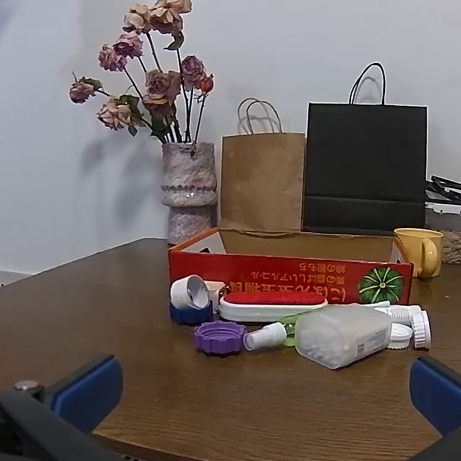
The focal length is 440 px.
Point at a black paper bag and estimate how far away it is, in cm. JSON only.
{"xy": [363, 170], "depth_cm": 88.2}
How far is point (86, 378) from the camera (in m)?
0.103
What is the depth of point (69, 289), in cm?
64.6
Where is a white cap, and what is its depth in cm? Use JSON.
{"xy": [271, 336], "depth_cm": 44.7}
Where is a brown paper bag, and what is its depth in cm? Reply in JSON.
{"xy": [261, 167], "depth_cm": 98.5}
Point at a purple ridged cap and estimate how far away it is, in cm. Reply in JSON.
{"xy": [215, 336], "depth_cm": 44.0}
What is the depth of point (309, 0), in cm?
93.5
